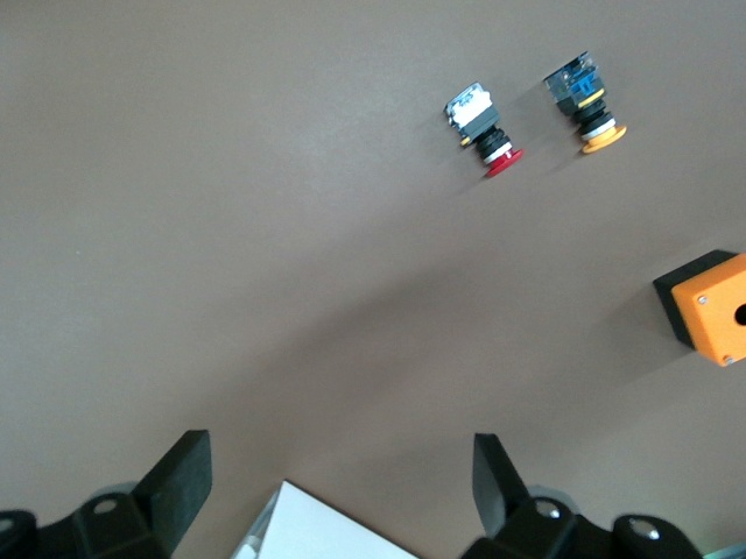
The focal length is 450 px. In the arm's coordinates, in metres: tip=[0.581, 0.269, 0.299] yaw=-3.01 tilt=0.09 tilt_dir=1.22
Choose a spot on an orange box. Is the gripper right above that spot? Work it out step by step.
Orange box: pixel (713, 304)
Spot straight below the gripper: (374, 281)
Error right in the picture ≈ 0.306 m
Error up in the picture ≈ -0.010 m
Picture right, in the arm's axes = (cos(yaw), sin(yaw)) = (cos(-3.01), sin(-3.01)) = (-0.991, -0.131)
Picture up, in the arm's axes = (-sin(yaw), cos(yaw)) = (0.131, -0.991)
Move = error right × picture right + error up × picture up = 0.306 × (-0.991, -0.131) + (-0.010) × (0.131, -0.991) = (-0.305, -0.030) m
Target = tip + move = (0.581, 0.269) + (-0.305, -0.030) = (0.276, 0.239) m
Length of the move = √((-0.305)² + (-0.030)²) = 0.306 m
Lined up (within 0.02 m)? 0.306 ≥ 0.02, so no
